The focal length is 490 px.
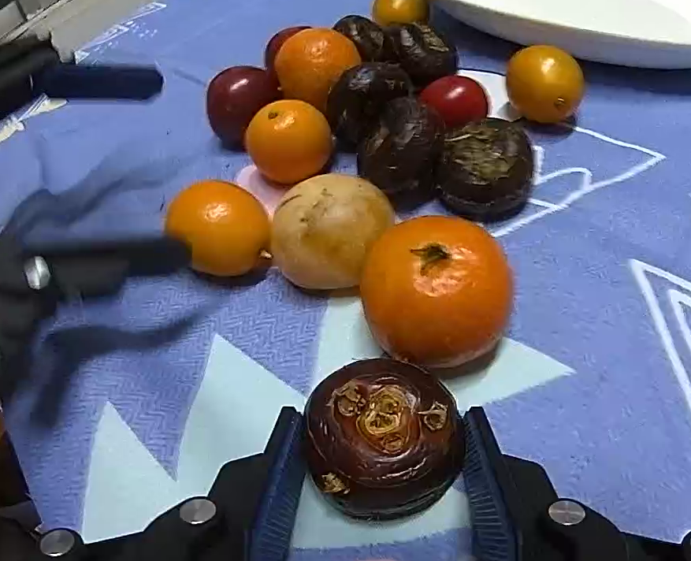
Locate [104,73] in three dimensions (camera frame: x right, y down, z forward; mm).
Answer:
(-107, -91, 181)

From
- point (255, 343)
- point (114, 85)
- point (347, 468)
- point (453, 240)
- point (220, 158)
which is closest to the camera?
point (347, 468)

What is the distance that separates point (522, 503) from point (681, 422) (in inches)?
2.77

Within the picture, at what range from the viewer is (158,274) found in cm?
14.5

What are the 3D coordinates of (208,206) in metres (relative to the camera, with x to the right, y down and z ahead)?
(-0.048, -0.026, 0.165)

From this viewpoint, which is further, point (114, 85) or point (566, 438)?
point (114, 85)

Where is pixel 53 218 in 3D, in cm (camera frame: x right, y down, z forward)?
(-16.8, -3.6, 24.2)

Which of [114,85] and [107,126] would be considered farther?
[107,126]

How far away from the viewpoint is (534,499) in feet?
0.258

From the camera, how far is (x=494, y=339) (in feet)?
0.409

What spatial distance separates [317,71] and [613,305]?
157mm

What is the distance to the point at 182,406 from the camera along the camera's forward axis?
14.8cm

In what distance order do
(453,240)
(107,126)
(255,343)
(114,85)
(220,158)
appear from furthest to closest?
(107,126), (220,158), (114,85), (255,343), (453,240)

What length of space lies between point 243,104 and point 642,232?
0.595ft

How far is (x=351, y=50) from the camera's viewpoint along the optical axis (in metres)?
0.208

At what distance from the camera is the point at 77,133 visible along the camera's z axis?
1.005 ft

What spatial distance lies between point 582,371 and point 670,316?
38 millimetres

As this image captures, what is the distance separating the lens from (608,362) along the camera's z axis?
127 mm

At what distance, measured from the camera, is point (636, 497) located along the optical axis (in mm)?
102

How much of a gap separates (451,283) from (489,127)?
0.272 feet

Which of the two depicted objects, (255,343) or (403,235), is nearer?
(403,235)

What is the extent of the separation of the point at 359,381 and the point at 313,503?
0.037m

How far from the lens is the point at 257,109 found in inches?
8.65
